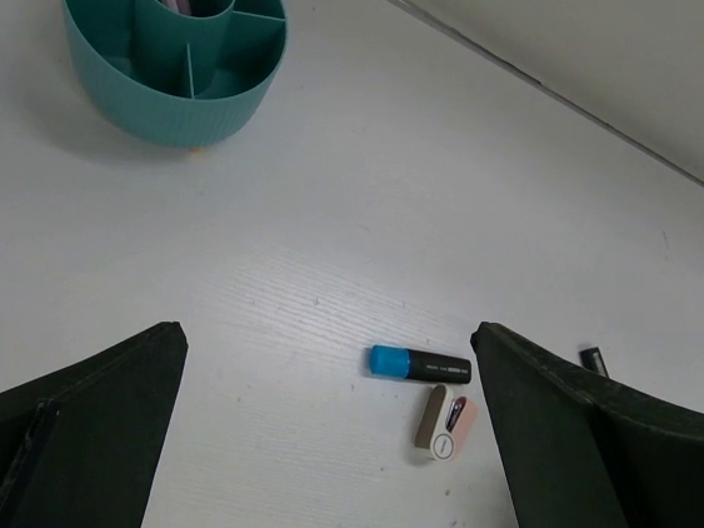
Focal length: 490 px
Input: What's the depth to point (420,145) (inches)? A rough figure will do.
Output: Roughly 20 in.
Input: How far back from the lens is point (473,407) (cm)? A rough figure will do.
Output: Close to 44 cm.
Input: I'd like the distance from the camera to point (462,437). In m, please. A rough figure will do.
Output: That's 0.43 m.
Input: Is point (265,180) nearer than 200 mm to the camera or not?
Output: no
